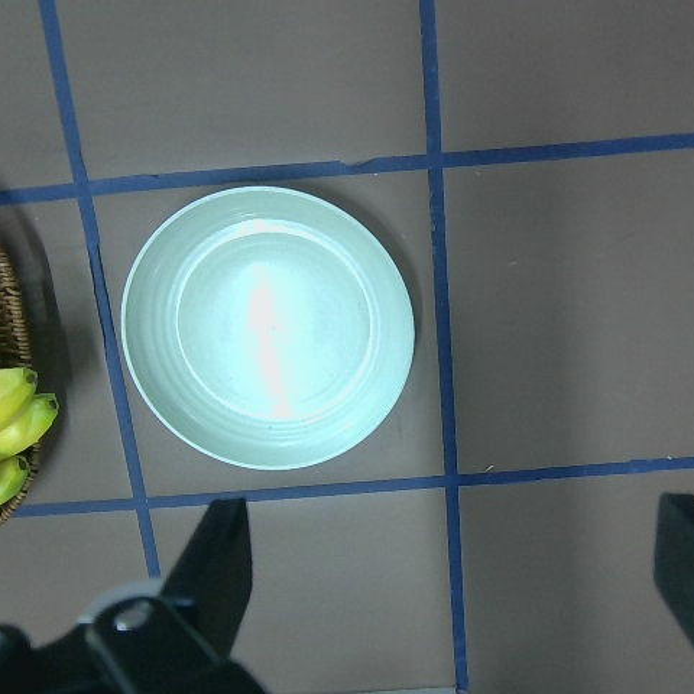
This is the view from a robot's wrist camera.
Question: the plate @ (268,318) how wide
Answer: 19.6 centimetres.

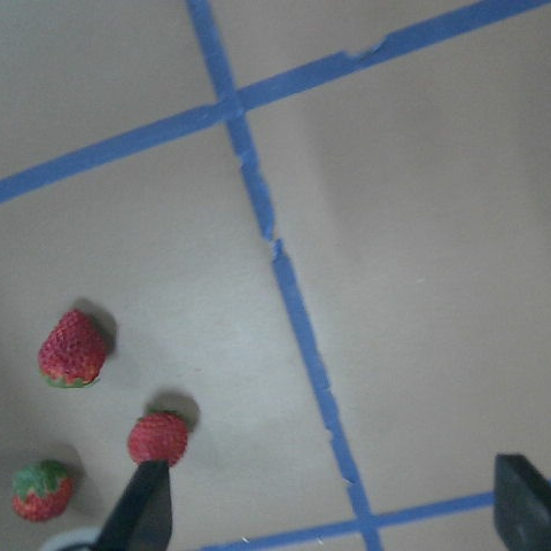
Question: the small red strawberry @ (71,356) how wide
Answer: 2.9 centimetres.

